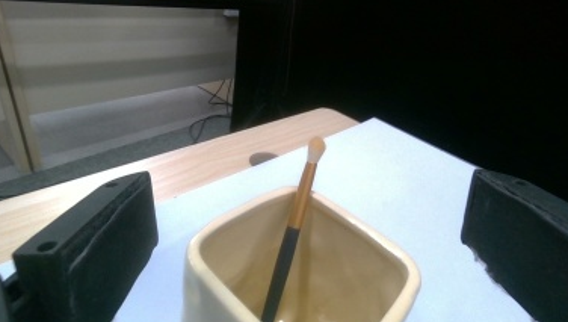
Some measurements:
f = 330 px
Operator: Compute the depth of the cup at (299, 281) in camera coordinates. Reply in plain English.
Robot: Approximately 0.198 m.
Operator: Please tell me the depth of point (440, 102) as seen from the camera. Reply in plain English.
Robot: Maybe 1.042 m.
Operator: Given 0.77 m, is point (230, 67) nearer the camera than that?
Robot: nope
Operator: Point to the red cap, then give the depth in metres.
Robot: The camera can't see the red cap from here.
